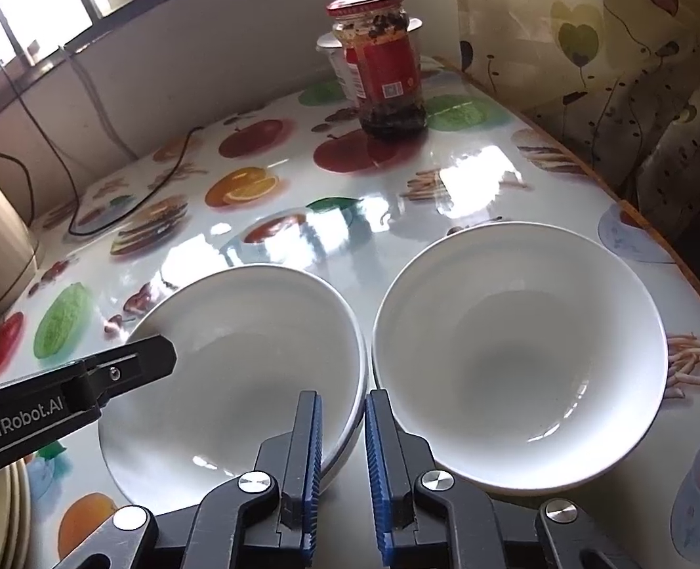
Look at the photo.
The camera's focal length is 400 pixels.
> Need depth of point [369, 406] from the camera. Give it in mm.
111 mm
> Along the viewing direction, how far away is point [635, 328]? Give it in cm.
12.6 cm
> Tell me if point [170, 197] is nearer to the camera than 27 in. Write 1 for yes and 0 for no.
1
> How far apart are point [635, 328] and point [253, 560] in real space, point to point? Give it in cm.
14.7 cm
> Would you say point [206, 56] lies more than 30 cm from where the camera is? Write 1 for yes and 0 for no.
1
